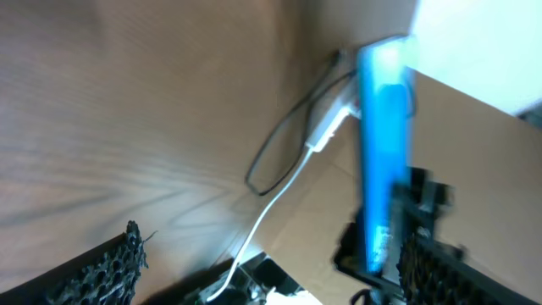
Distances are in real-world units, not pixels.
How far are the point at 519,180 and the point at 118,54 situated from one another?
1.005m

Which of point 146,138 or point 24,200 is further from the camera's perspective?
point 146,138

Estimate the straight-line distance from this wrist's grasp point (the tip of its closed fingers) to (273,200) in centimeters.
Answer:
53.0

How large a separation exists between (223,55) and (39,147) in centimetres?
13.5

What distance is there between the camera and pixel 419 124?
882 millimetres

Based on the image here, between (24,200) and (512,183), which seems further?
(512,183)

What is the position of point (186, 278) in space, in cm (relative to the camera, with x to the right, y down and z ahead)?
(-15.0, 21.8, 47.6)

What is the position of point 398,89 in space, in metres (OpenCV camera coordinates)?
(0.077, -0.039, 0.168)

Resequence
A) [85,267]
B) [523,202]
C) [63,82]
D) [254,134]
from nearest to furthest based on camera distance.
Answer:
[85,267] < [63,82] < [254,134] < [523,202]

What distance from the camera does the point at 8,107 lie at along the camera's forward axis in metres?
0.126

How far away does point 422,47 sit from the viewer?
79.0cm

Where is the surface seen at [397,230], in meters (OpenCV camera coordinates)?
(0.090, 0.056, 0.198)

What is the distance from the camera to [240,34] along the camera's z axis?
0.726 feet

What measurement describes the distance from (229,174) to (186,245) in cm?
12.3

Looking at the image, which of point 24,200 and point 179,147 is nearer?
point 24,200

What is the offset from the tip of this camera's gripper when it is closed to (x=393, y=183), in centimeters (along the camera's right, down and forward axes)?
(8.5, -1.2, 9.6)

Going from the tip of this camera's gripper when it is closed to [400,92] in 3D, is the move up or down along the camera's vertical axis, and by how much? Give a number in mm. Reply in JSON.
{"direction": "up", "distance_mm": 71}

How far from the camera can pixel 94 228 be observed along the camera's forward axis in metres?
0.219

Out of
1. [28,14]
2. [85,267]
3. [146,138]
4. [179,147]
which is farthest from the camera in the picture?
[179,147]

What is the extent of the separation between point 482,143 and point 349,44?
649 millimetres

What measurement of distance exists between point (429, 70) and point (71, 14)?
972 millimetres

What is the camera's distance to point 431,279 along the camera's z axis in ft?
0.256

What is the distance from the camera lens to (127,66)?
161 millimetres

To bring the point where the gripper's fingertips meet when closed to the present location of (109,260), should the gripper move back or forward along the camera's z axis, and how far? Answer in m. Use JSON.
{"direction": "back", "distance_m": 0.017}

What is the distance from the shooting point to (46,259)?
0.197 m

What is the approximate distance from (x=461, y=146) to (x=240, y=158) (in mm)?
777

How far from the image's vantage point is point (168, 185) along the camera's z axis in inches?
10.46
